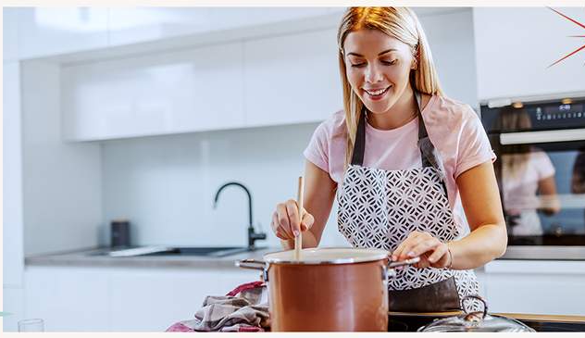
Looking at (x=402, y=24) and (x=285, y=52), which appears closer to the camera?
(x=402, y=24)

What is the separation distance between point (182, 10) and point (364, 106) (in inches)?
56.0

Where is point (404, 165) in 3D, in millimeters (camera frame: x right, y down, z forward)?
(205, -7, 1225)

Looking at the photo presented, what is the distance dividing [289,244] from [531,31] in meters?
1.22

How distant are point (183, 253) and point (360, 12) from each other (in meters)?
1.94

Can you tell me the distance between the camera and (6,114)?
2.77 metres

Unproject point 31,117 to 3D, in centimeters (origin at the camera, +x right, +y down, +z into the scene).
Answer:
(-108, -21, 280)

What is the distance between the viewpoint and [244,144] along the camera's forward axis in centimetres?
282

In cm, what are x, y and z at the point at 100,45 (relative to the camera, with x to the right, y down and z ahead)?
(-75, -48, 262)

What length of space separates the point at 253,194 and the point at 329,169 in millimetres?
1523

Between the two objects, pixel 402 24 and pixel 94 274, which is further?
pixel 94 274

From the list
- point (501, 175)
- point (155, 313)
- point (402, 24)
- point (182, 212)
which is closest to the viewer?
point (402, 24)

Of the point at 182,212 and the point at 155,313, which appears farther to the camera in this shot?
the point at 182,212

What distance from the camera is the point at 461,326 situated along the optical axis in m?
0.86

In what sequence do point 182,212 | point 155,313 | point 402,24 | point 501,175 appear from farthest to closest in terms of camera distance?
point 182,212
point 155,313
point 501,175
point 402,24

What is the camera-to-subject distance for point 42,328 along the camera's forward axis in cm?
105

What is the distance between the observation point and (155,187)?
3010 millimetres

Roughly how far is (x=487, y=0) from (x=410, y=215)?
1.39 ft

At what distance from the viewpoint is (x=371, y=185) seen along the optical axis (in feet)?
4.01

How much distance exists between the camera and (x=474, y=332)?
0.84m

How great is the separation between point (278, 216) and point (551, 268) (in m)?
1.21

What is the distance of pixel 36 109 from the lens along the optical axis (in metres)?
2.82

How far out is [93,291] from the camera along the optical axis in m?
2.55
